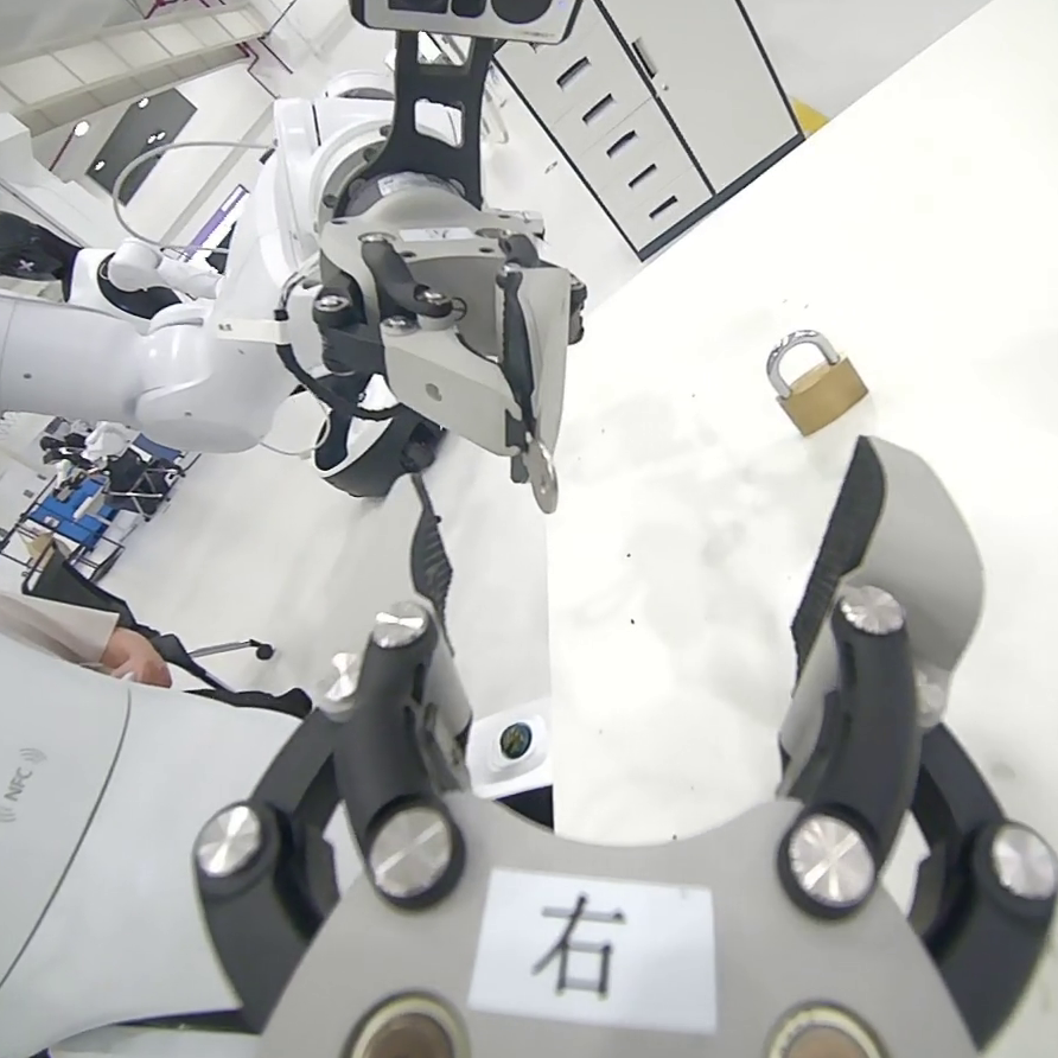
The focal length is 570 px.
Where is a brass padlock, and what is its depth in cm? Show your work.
Location: (817, 389)
Opposite edges: (778, 401), (842, 354)
Apparent size = sqrt((842 - 778)**2 + (401 - 354)**2) = 79 px
Real size ~ 4.1 cm
Distance from the camera = focal length * real size / apparent size = 570 * 4.1 / 79 = 29.6 cm
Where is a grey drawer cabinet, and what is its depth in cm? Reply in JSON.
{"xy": [663, 122], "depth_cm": 198.7}
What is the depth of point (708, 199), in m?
2.168
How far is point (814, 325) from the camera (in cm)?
37.8
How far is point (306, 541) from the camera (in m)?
2.865
